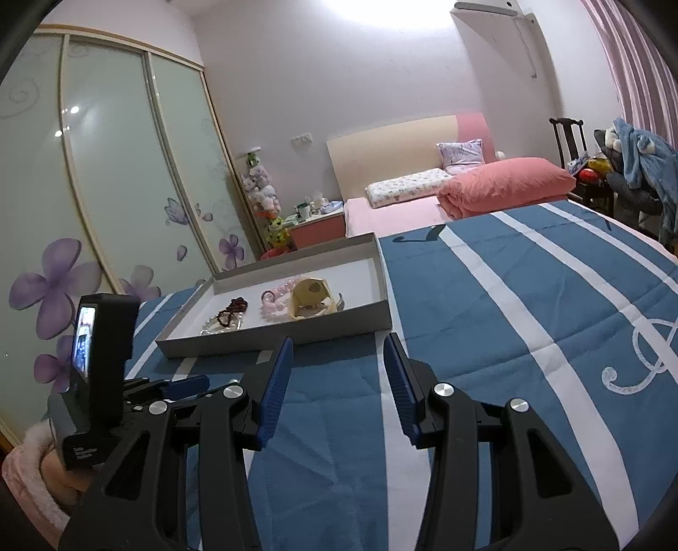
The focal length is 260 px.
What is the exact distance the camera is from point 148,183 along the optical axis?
1130 millimetres

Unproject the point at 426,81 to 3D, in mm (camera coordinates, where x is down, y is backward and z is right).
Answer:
(-1701, -1733, 769)

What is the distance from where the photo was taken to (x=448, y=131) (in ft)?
6.11

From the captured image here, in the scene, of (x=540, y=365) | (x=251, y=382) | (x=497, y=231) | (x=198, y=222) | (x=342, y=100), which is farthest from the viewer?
(x=342, y=100)

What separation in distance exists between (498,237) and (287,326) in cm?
33.1

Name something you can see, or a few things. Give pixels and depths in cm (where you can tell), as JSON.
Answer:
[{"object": "fuzzy pink sleeve", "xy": [30, 466]}, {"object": "bed", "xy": [487, 191], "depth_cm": 98.8}, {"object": "tray", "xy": [276, 339]}, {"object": "nightstand", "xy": [318, 227], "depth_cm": 203.0}]

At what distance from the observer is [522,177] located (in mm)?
939

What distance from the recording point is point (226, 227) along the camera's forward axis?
74.98 inches

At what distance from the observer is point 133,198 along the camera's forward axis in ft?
3.29

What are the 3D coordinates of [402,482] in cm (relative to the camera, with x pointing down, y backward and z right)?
(12.7, -12.0, 3.9)

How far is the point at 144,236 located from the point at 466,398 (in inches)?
57.85

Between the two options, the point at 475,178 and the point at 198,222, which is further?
the point at 198,222

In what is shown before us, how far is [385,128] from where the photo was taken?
1924 mm

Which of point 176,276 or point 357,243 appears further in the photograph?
point 176,276

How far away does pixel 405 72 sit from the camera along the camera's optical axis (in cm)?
171.5

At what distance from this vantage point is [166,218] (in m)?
1.26

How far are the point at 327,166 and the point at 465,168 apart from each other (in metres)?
1.17

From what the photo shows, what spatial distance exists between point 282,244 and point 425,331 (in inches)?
82.67
